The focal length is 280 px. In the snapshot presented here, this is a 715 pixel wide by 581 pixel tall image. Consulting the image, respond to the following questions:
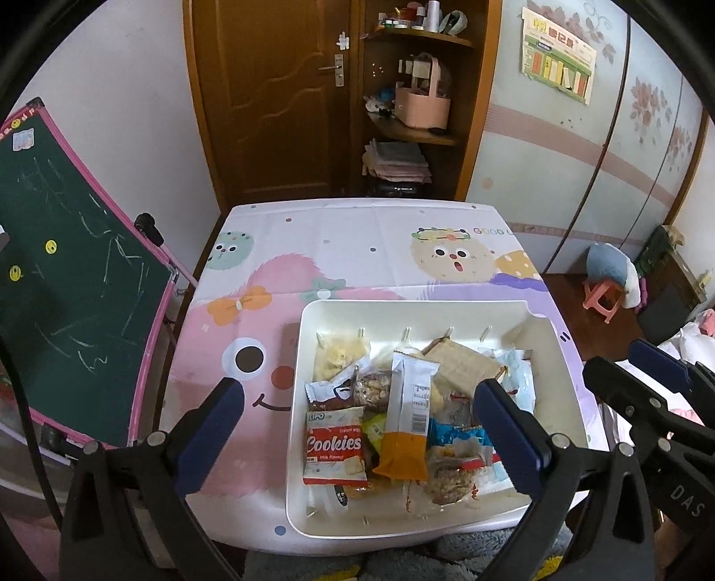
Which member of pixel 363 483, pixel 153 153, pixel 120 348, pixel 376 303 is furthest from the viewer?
pixel 153 153

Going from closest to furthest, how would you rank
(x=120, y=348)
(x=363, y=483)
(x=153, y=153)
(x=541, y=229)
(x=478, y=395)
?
(x=478, y=395) → (x=363, y=483) → (x=120, y=348) → (x=153, y=153) → (x=541, y=229)

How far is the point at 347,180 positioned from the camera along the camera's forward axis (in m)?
1.55

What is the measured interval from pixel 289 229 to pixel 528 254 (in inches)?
51.73

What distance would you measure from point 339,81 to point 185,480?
1.55m

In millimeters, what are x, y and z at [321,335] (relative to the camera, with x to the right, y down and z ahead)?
(-42, 41, 338)

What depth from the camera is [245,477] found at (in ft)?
0.83

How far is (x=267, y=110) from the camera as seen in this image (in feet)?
3.77

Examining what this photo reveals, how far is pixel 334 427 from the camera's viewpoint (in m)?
0.24

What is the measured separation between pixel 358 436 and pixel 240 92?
5.197 ft

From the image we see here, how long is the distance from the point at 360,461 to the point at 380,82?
1.53 metres

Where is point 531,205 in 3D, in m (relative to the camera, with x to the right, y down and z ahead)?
(0.813, -0.451, 1.030)

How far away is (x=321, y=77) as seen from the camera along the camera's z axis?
3.405 feet

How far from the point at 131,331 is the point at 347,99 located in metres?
1.40

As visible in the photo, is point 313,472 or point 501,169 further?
point 501,169

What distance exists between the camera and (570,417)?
0.734 ft

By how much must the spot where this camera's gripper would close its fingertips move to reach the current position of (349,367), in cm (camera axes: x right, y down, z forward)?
(-0.6, 3.5, 16.3)

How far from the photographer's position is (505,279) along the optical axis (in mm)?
455

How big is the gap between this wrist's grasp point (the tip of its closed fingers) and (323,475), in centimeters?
15.6

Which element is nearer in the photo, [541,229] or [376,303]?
[376,303]

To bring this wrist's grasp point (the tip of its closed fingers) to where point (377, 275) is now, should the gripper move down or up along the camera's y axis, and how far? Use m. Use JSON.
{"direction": "up", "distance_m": 0.080}

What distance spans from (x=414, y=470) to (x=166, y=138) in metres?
1.43

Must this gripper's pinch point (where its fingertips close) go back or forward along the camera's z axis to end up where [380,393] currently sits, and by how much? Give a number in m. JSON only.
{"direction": "forward", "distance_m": 0.138}

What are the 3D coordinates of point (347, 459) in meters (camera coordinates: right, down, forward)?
(-0.007, 0.140, 0.219)

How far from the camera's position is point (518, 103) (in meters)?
0.66

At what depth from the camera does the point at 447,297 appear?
425 millimetres

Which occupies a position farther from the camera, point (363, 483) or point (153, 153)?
point (153, 153)
